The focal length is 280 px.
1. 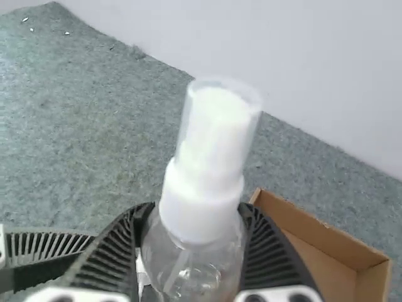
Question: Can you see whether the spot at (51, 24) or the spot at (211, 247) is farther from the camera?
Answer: spot at (51, 24)

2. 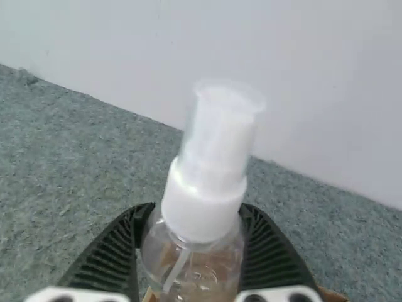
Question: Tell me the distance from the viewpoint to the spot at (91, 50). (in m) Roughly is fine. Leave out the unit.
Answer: 0.47

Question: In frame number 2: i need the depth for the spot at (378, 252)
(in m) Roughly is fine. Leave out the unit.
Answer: 0.39

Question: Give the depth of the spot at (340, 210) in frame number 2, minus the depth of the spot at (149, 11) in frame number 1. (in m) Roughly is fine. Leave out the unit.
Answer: -0.12

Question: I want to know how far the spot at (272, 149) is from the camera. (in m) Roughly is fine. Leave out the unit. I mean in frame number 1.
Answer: 0.52

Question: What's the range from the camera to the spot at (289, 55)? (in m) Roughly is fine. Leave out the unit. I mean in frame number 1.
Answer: 0.48

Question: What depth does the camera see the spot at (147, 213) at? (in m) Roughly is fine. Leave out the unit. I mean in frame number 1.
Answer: 0.12

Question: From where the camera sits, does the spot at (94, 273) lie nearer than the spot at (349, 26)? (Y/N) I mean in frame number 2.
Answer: Y

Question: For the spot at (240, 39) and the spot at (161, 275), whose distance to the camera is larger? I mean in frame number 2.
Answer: spot at (240, 39)

